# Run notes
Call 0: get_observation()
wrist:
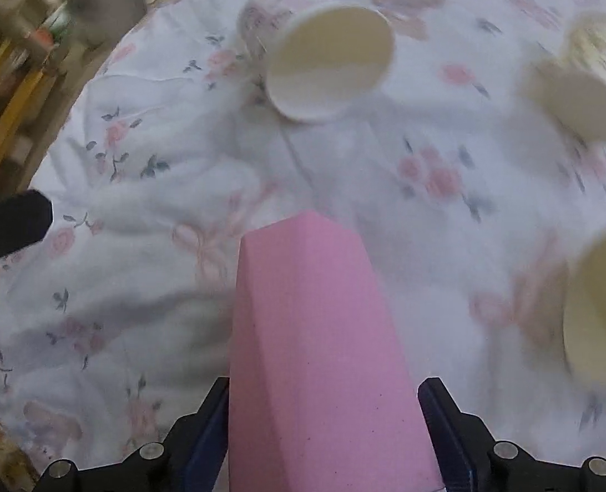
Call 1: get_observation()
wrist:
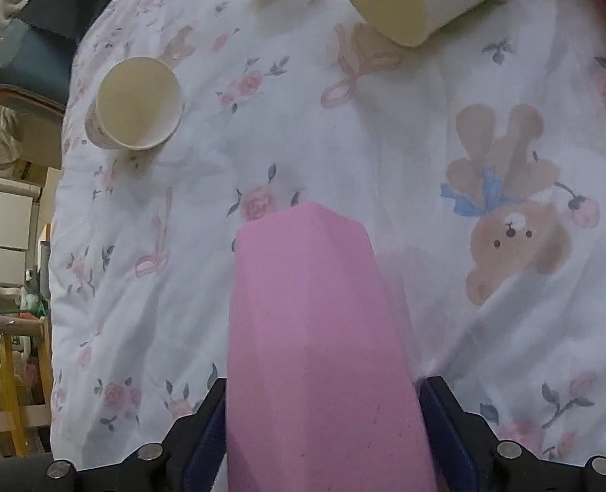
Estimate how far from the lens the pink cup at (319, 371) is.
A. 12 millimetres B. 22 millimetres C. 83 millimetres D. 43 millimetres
C
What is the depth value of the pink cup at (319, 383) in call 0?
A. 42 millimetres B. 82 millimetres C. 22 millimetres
B
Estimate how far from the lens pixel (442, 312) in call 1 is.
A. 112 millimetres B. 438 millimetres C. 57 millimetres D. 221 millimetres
A
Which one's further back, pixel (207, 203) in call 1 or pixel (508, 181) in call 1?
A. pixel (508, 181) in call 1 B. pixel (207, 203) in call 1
B
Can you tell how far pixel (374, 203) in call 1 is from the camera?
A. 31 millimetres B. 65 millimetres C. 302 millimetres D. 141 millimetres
D
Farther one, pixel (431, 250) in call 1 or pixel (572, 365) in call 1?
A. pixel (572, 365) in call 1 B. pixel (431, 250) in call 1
B
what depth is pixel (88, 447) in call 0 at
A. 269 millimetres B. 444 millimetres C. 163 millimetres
C
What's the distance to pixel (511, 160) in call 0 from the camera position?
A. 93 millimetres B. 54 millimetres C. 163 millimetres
C
